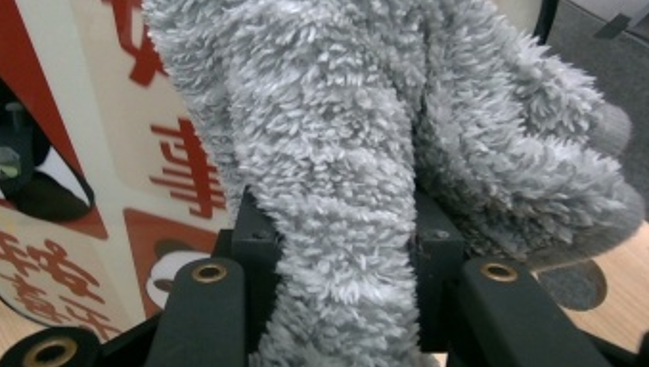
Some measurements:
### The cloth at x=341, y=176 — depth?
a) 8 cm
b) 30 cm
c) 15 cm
a

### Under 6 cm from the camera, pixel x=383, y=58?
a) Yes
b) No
b

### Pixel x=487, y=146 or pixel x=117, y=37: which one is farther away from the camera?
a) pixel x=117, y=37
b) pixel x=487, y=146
a

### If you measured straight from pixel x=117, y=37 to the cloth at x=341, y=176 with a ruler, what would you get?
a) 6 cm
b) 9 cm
b

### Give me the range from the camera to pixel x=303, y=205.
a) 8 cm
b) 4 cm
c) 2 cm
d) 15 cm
a

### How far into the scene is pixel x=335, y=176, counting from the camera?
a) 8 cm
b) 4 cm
a

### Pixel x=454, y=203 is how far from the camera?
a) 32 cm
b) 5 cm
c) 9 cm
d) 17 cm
c

